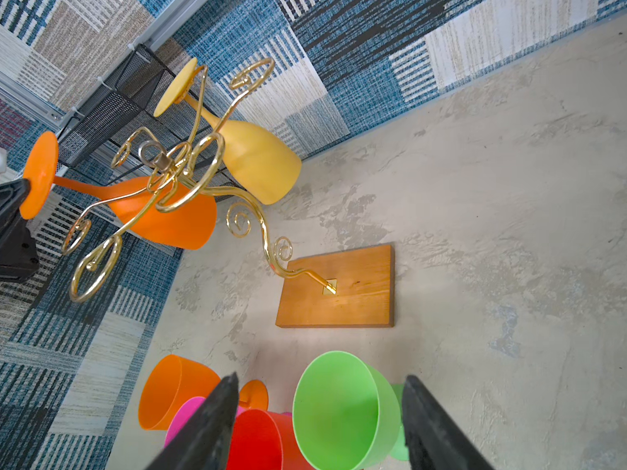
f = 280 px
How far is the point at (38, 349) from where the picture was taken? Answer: ~62.9 cm
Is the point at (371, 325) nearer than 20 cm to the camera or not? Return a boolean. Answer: false
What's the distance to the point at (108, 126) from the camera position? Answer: ~54.4 cm
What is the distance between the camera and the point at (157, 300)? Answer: ~86.8 cm
